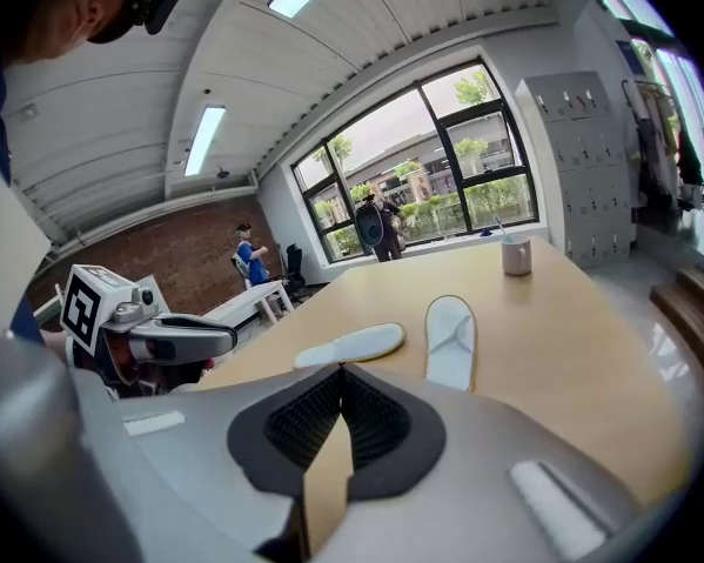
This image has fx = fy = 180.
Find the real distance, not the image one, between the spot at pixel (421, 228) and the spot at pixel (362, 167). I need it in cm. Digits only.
126
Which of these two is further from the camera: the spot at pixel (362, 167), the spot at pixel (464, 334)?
spot at pixel (362, 167)
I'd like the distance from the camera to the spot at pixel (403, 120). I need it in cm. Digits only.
175
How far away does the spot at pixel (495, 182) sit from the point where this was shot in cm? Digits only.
161
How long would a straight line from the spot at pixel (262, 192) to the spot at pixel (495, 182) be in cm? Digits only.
387
